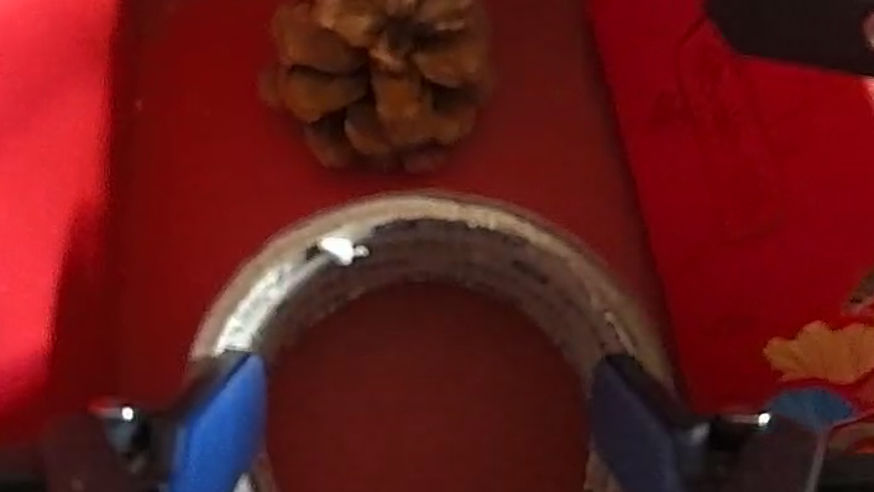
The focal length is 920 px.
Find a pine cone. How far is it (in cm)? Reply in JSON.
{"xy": [381, 53], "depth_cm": 19.8}
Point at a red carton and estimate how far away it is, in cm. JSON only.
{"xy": [793, 198], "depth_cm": 15.4}
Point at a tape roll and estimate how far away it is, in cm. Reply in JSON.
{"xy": [422, 237], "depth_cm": 18.3}
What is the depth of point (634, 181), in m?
0.217
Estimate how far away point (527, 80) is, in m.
0.231
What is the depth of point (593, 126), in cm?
22.7
